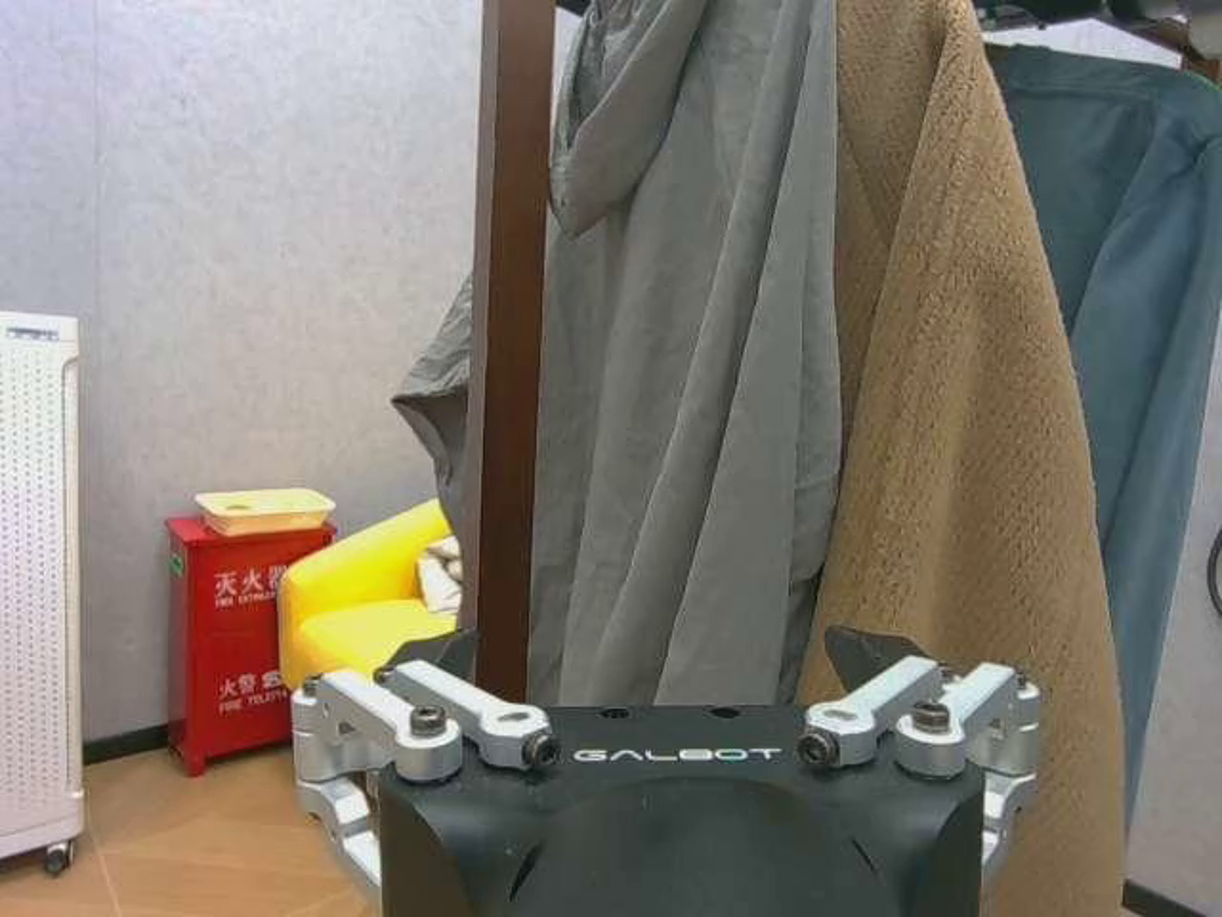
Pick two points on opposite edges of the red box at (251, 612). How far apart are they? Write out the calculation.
Real span ~ 48.9 cm
Opposite edges: (251, 535), (251, 747)
Apparent span = 747 - 535 = 212 px
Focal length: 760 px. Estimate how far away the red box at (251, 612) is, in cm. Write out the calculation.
Distance from the camera = focal length * real span / apparent span = 760 * 48.9 / 212 = 175.3 cm
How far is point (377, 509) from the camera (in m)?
2.154
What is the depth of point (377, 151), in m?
2.099
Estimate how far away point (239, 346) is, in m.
1.922
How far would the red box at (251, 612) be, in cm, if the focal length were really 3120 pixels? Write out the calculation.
Distance from the camera = focal length * real span / apparent span = 3120 * 48.9 / 212 = 719.7 cm
